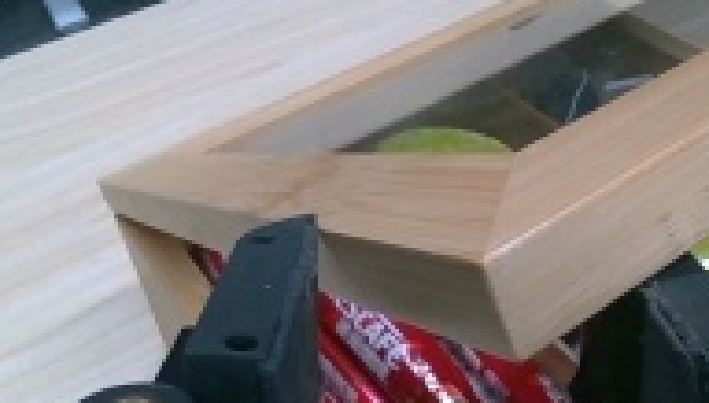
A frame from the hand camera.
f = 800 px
the depth at the surface at (419, 227), in cm? A rough figure will do. Say it as you would aloud. -> nine centimetres
So how far away from us is the surface at (238, 356) in this picture, in cm? A rough figure will do. Say it as you would aloud. -> seven centimetres
the surface at (356, 349) or the surface at (696, 334) nearer to camera -> the surface at (696, 334)
Does the surface at (518, 330) lie beyond 11 centimetres of the camera? -> no
Need depth of the surface at (441, 201) from the camera. (Unit: cm) A rough figure will do. Say it as you would aloud. -> ten centimetres
Camera distance of the surface at (489, 338), in cm? A rough figure will do. Say it as you would aloud. -> eight centimetres
